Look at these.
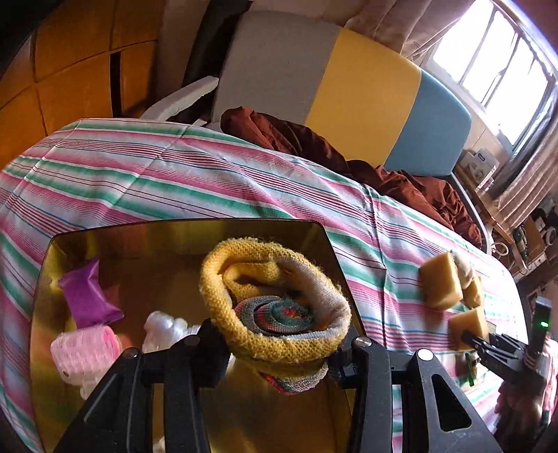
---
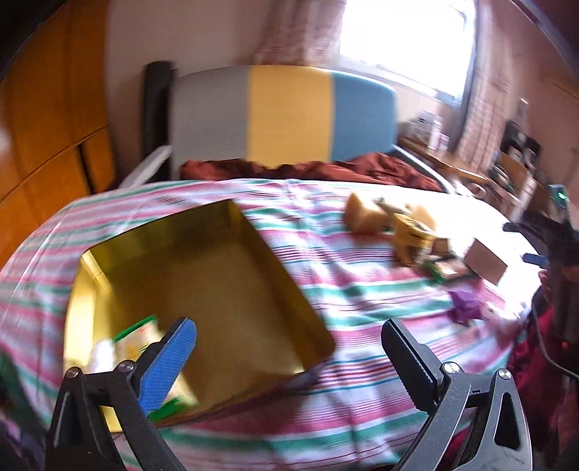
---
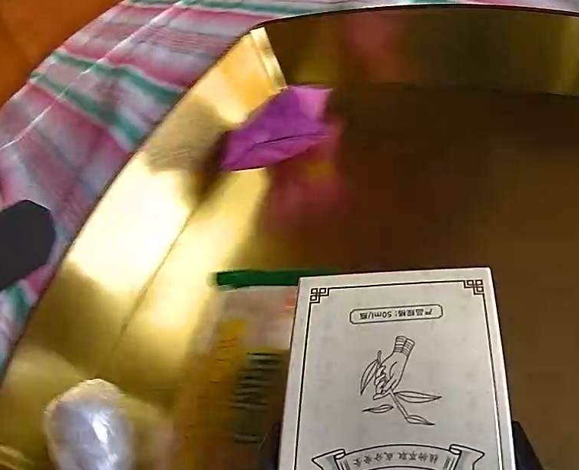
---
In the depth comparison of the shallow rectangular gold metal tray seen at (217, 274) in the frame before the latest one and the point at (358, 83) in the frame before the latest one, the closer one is the shallow rectangular gold metal tray seen at (217, 274) in the frame before the latest one.
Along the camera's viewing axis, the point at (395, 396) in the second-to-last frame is 18.1 cm out.
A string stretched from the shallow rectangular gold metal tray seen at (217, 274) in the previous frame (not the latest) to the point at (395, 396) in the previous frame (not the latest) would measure 27.3 cm.
